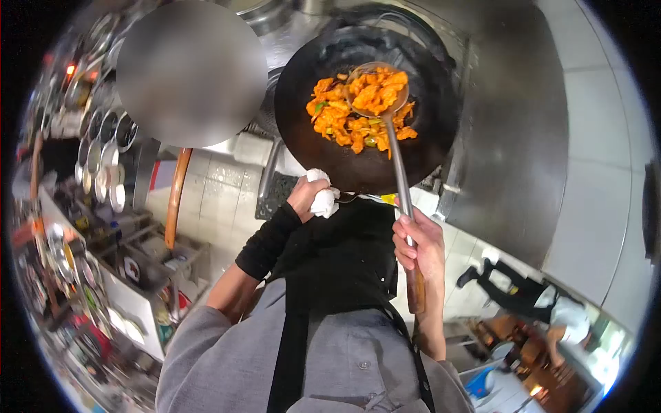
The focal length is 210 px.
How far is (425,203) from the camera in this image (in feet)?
2.404

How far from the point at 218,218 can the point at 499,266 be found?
8.844ft

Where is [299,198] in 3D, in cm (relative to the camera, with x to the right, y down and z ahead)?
(-7.2, -2.6, 40.6)

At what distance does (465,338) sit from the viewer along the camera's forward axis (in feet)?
5.138

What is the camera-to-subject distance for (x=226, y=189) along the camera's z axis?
1411 mm

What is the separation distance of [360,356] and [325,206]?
27.6 cm

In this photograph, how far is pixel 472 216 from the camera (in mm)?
758

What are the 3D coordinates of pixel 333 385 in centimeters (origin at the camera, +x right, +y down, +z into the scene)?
(-0.3, 16.6, 15.3)

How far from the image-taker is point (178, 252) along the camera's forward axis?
3.971 ft

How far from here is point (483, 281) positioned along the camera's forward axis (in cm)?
179.8

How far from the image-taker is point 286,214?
417 millimetres

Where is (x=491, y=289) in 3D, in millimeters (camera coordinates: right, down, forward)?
(1857, 931, 1913)

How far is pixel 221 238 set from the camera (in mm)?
1482

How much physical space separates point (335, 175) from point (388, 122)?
17.2 centimetres

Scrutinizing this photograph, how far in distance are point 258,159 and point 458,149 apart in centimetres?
72.1

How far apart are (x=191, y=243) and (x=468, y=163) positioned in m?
1.746

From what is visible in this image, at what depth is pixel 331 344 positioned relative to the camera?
21.3cm
